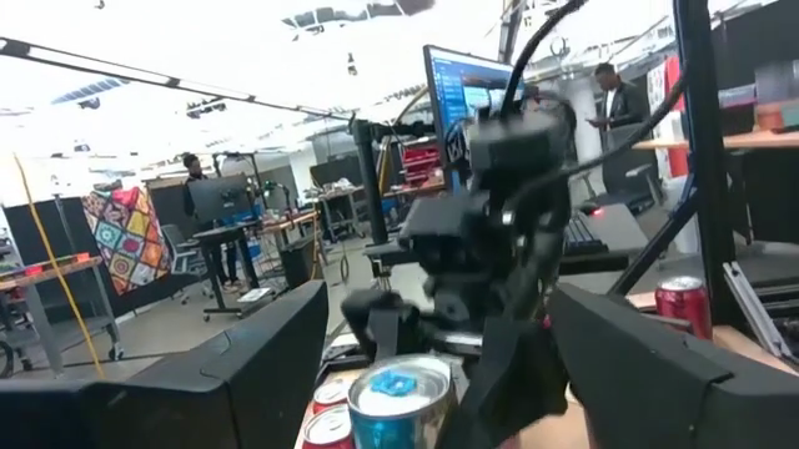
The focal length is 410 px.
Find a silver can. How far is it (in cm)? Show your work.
Position in the image: (401, 398)
Endpoints: (348, 402), (456, 402)
Size in the image = 456 - 348 = 108 px
Physical size ≈ 5.1 cm
Depth = focal length * physical size / size in the image = 410 * 5.1 / 108 = 19.4 cm
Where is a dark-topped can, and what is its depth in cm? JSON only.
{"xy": [681, 293], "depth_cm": 56.3}
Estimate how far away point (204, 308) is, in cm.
446.5
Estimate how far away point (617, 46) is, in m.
4.694
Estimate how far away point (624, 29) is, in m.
4.639
